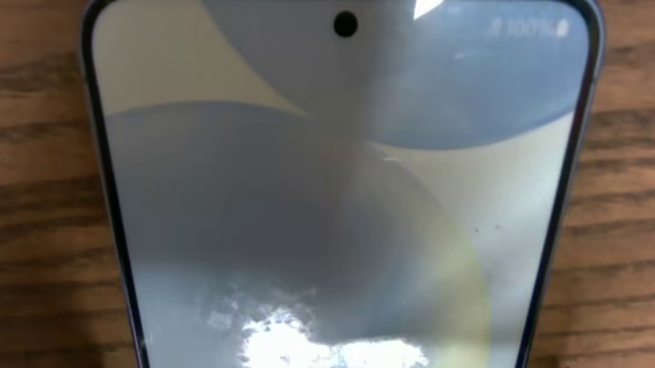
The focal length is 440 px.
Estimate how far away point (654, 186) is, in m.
0.082
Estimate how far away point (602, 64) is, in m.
0.072
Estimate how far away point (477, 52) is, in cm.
6.7
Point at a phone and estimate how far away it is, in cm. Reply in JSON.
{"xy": [337, 135], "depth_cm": 7.1}
